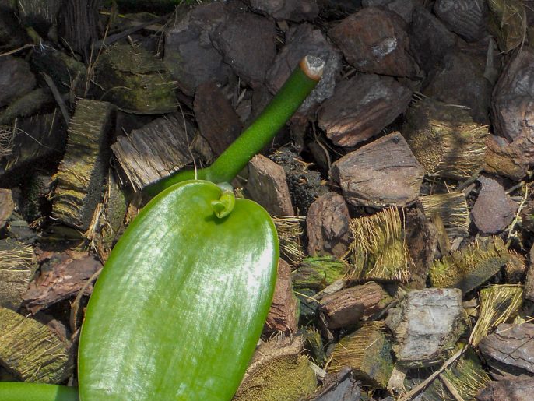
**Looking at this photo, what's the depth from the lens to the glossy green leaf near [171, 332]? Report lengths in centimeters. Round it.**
43 cm.

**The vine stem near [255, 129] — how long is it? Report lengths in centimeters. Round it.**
10 cm.

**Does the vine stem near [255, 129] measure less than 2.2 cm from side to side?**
Yep.

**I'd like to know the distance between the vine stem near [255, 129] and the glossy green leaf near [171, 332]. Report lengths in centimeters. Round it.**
10 cm.

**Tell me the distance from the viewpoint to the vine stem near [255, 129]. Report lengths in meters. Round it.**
0.46 m.

